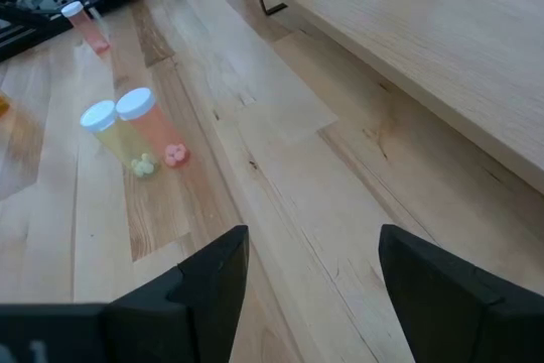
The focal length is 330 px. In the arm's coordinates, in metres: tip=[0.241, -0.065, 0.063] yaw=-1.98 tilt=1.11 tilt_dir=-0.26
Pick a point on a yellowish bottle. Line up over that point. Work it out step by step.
Yellowish bottle: pixel (117, 135)
Going straight down, the gripper lands at: (349, 313)
Gap right in the image: about -0.146 m
Gap up in the image: about 0.124 m
Image right, in the arm's axes = (cos(yaw), sin(yaw)) = (cos(-1.98), sin(-1.98)) = (-0.398, -0.917)
Image up, in the arm's axes = (-sin(yaw), cos(yaw)) = (0.917, -0.398)
Move = gap right * image right + gap up * image up = -0.146 * (-0.398, -0.917) + 0.124 * (0.917, -0.398) = (0.172, 0.085) m
New position = tip + move = (0.241, -0.065) + (0.172, 0.085) = (0.413, 0.020) m
Length of the move = sqrt(0.172^2 + 0.085^2) = 0.192 m
Lined up before moving (within 0.02 m)? 0.192 >= 0.02, so no
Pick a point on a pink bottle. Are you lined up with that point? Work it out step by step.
Pink bottle: pixel (139, 111)
Going straight down, the gripper lands at: (349, 313)
Gap right in the image: about -0.117 m
Gap up in the image: about 0.122 m
Image right, in the arm's axes = (cos(yaw), sin(yaw)) = (cos(-1.98), sin(-1.98)) = (-0.398, -0.917)
Image up, in the arm's axes = (-sin(yaw), cos(yaw)) = (0.917, -0.398)
Move = gap right * image right + gap up * image up = -0.117 * (-0.398, -0.917) + 0.122 * (0.917, -0.398) = (0.158, 0.059) m
New position = tip + move = (0.241, -0.065) + (0.158, 0.059) = (0.399, -0.006) m
Length of the move = sqrt(0.158^2 + 0.059^2) = 0.169 m
Lined up (within 0.02 m)? 0.169 >= 0.02, so no
